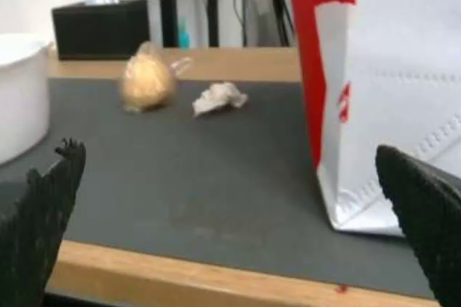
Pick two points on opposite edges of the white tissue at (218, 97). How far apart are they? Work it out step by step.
Physical size ≈ 7.1 cm
Endpoints: (193, 103), (240, 92)
Apparent size = √((240 - 193)² + (103 - 92)²) = 48 px
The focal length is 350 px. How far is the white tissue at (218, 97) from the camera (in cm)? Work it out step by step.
Distance = focal length · physical size / apparent size = 350 · 7.1 / 48 = 51.8 cm
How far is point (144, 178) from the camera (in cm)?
38.4
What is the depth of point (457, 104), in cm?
22.7
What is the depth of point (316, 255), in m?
0.272
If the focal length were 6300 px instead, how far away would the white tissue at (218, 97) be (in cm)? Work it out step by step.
Distance = focal length · physical size / apparent size = 6300 · 7.1 / 48 = 931.9 cm
